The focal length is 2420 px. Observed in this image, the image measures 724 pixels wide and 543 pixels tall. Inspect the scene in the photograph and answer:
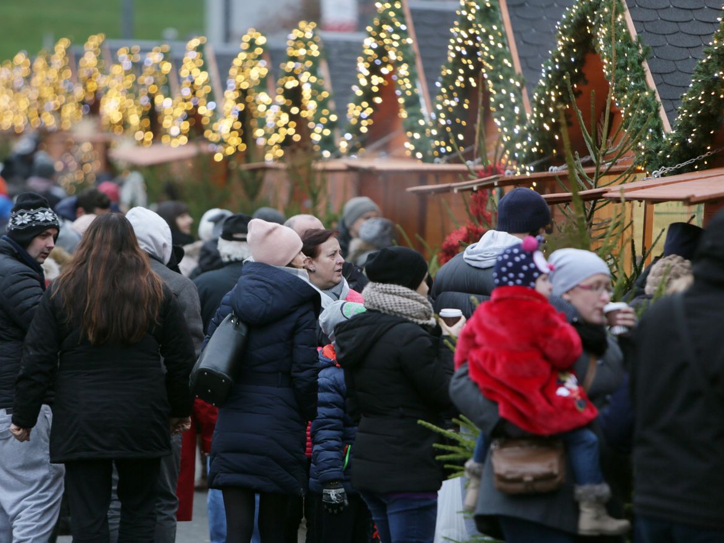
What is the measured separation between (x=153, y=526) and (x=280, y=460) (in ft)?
2.94

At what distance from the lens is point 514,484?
847cm

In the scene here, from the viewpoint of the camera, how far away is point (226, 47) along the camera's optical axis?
167 ft

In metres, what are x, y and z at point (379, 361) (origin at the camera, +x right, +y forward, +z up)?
(0.08, 10.56, -0.39)

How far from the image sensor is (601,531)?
8394mm

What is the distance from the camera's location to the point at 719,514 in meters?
7.36

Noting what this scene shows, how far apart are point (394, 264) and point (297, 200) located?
61.4 ft

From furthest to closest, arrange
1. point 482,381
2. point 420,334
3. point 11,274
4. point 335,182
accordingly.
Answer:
point 335,182 → point 11,274 → point 420,334 → point 482,381

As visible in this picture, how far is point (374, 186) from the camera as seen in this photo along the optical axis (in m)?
30.9

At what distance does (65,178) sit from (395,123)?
25869 mm

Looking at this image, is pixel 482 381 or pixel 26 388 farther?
pixel 26 388

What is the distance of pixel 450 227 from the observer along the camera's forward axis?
26.3 m

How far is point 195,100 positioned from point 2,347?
32.5m

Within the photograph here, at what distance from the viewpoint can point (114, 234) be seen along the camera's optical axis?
1185cm

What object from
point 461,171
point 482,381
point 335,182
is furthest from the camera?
point 335,182

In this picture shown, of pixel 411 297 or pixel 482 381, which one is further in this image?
pixel 411 297

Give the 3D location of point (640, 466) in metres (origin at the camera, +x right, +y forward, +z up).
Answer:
(0.90, 7.79, -0.63)

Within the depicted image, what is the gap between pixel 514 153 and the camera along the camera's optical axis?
20.3m

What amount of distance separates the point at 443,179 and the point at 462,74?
2.57 meters

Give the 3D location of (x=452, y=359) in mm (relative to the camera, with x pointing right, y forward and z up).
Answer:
(397, 10642, -387)

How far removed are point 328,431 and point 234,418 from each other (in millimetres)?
471

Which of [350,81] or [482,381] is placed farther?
[350,81]

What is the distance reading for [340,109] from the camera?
113ft
